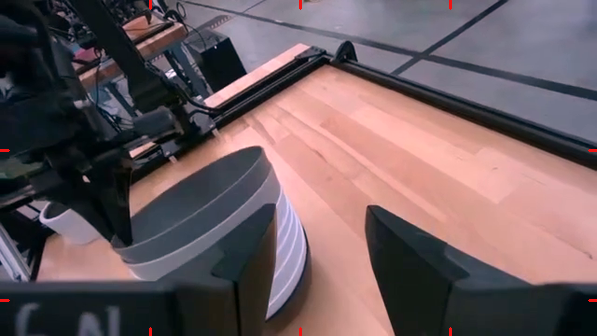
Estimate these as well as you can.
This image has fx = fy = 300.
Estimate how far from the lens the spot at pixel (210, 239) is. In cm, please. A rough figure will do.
about 23 centimeters
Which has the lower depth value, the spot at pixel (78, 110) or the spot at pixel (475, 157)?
the spot at pixel (78, 110)
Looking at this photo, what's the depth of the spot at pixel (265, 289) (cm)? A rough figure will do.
about 8 centimeters
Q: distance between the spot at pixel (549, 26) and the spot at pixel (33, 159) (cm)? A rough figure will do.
about 278 centimeters
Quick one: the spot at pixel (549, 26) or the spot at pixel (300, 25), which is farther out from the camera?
the spot at pixel (300, 25)
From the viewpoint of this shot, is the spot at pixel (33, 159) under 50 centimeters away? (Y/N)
Y
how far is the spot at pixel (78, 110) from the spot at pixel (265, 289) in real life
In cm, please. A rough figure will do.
about 23 centimeters
